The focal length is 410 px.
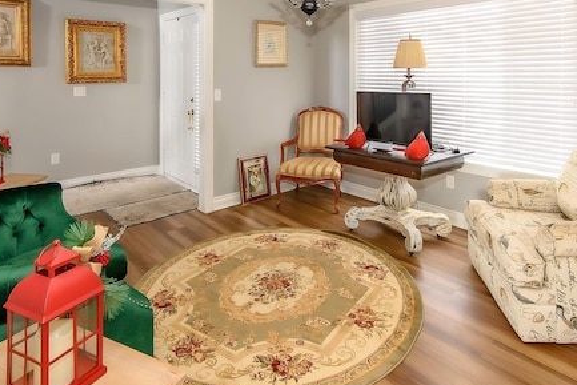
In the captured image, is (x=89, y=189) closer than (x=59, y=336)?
No

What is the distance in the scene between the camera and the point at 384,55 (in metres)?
4.28

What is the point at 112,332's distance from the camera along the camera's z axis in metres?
1.51

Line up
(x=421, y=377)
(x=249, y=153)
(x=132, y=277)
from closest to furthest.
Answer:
1. (x=421, y=377)
2. (x=132, y=277)
3. (x=249, y=153)

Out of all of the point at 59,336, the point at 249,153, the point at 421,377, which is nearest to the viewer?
the point at 59,336

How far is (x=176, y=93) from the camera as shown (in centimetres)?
541

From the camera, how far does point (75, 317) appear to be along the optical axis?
3.66ft

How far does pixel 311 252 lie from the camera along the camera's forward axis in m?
3.38

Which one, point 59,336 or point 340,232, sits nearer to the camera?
point 59,336

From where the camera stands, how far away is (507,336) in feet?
7.54

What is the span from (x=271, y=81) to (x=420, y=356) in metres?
3.33

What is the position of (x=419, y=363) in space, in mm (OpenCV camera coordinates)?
(655, 843, 2125)

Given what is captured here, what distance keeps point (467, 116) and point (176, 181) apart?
3730 millimetres

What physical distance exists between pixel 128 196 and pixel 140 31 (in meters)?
2.31

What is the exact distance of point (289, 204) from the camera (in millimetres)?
4617

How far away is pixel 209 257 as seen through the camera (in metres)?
3.31

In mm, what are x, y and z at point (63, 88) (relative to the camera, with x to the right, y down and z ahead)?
(-2737, -1278, 5000)

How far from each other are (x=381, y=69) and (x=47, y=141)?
403cm

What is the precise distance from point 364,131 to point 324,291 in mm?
1710

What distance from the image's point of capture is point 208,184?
4303mm

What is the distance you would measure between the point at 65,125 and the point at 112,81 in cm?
80

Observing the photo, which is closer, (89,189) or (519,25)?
(519,25)

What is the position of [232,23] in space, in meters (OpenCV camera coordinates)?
(-0.58, -1.76, 4.15)
